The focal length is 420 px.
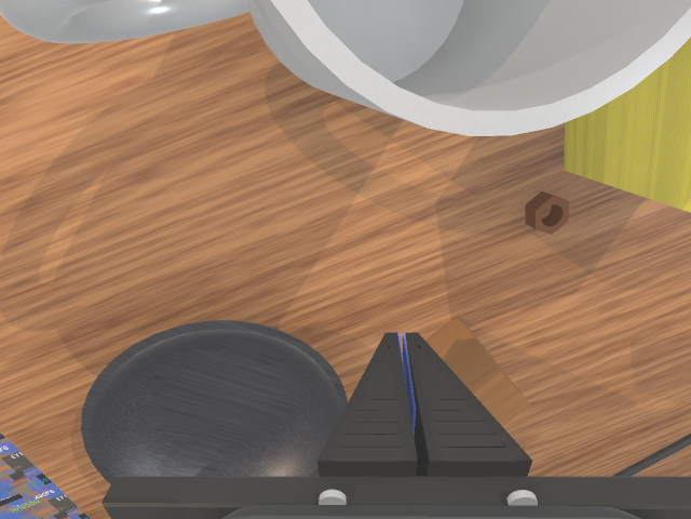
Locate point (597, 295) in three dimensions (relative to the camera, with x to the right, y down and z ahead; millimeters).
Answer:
(107, 15, 176)

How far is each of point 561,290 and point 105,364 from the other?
0.586 feet

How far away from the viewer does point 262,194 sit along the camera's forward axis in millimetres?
134

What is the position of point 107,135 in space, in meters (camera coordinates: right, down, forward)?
(-0.068, -0.035, 0.119)

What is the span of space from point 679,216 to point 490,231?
8.1 cm

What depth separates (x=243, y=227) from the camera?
0.137m

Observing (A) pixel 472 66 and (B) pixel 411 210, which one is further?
(B) pixel 411 210

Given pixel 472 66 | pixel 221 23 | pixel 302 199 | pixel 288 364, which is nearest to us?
pixel 472 66

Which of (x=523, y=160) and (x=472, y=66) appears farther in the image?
(x=523, y=160)

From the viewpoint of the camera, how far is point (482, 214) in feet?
0.495

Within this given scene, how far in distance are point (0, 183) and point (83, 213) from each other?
0.022 m

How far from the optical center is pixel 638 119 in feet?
0.365

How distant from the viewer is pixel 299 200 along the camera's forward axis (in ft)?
0.449

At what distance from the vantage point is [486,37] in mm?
97

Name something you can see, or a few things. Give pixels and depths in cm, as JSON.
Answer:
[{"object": "bowl", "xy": [213, 404], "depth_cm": 15.9}, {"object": "block", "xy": [477, 370], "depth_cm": 14.3}, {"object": "nut", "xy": [554, 215], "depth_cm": 15.3}]

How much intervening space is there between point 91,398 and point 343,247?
0.094m

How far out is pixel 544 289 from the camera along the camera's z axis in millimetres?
170

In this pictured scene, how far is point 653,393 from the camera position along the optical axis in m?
0.209
